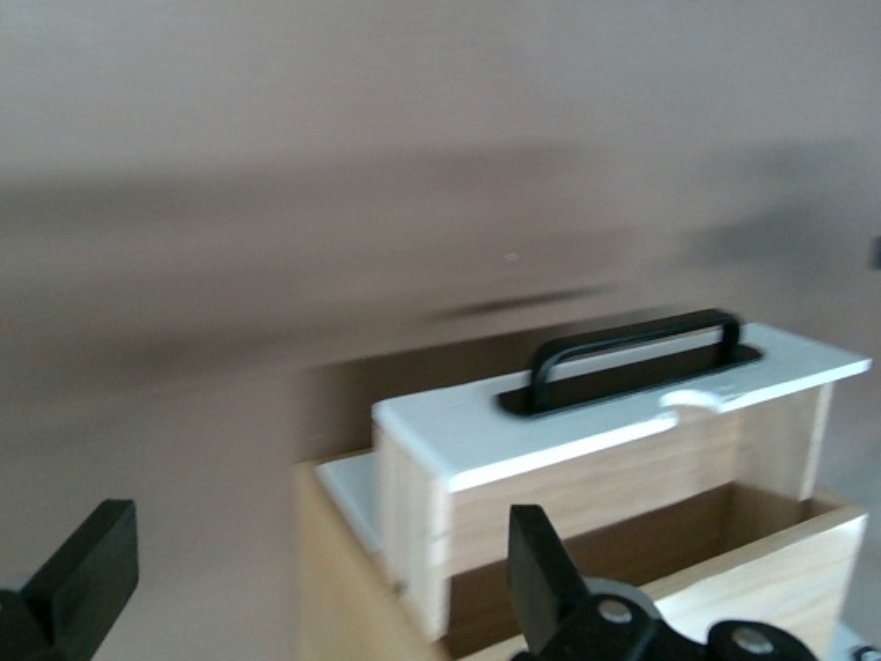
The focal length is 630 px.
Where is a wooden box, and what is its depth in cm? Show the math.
Position in the image: (702, 510)
Opposite edges: (298, 496), (821, 491)
Size in pixels = sqrt((821 - 298)^2 + (496 - 491)^2) = 523 px
Real size: about 39.0 cm
Distance = focal length * real size / size in pixels = 630 * 39.0 / 523 = 47.0 cm
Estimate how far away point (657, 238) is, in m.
0.58
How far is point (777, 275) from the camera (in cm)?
68.1
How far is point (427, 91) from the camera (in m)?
0.44
